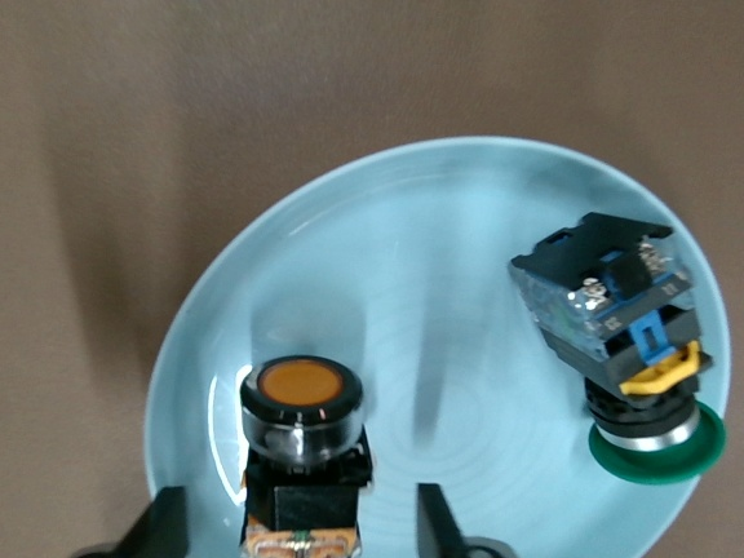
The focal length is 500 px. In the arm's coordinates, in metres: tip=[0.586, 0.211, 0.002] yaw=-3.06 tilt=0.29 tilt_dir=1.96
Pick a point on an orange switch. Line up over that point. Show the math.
Orange switch: at (301, 479)
Where the gripper would land: (303, 504)
Offset right in the image ≈ 0.000 m
Offset up in the image ≈ 0.026 m
Image right, in the arm's axes = (cos(yaw), sin(yaw)) = (cos(-3.06), sin(-3.06)) = (-0.997, -0.082)
Image up, in the arm's axes = (-sin(yaw), cos(yaw)) = (0.082, -0.997)
Move = offset right · image right + offset up · image up = 0.000 · (-0.997, -0.082) + 0.026 · (0.082, -0.997) = (0.002, -0.026) m
Target = tip + move = (0.586, 0.211) + (0.002, -0.026) = (0.588, 0.185) m
Length of the move = √(0.002² + (-0.026)²) = 0.026 m
Lined up already (within 0.02 m)? 0.026 ≥ 0.02, so no
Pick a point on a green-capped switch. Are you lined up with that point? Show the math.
Green-capped switch: at (621, 341)
Where the gripper would land: (303, 504)
Offset right in the image ≈ 0.088 m
Offset up in the image ≈ 0.060 m
Image right, in the arm's axes = (cos(yaw), sin(yaw)) = (cos(-3.06), sin(-3.06)) = (-0.997, -0.082)
Image up, in the arm's axes = (-sin(yaw), cos(yaw)) = (0.082, -0.997)
Move = offset right · image right + offset up · image up = 0.088 · (-0.997, -0.082) + 0.060 · (0.082, -0.997) = (-0.083, -0.067) m
Target = tip + move = (0.586, 0.211) + (-0.083, -0.067) = (0.503, 0.144) m
Length of the move = √((-0.083)² + (-0.067)²) = 0.107 m
Lined up (within 0.02 m)? 0.107 ≥ 0.02, so no
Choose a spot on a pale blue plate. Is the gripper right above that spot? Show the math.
Pale blue plate: at (434, 233)
Where the gripper would land: (303, 504)
Offset right in the image ≈ 0.043 m
Offset up in the image ≈ 0.085 m
Image right, in the arm's axes = (cos(yaw), sin(yaw)) = (cos(-3.06), sin(-3.06)) = (-0.997, -0.082)
Image up, in the arm's axes = (-sin(yaw), cos(yaw)) = (0.082, -0.997)
Move = offset right · image right + offset up · image up = 0.043 · (-0.997, -0.082) + 0.085 · (0.082, -0.997) = (-0.036, -0.088) m
Target = tip + move = (0.586, 0.211) + (-0.036, -0.088) = (0.550, 0.123) m
Length of the move = √((-0.036)² + (-0.088)²) = 0.095 m
Lined up (within 0.02 m)? 0.095 ≥ 0.02, so no
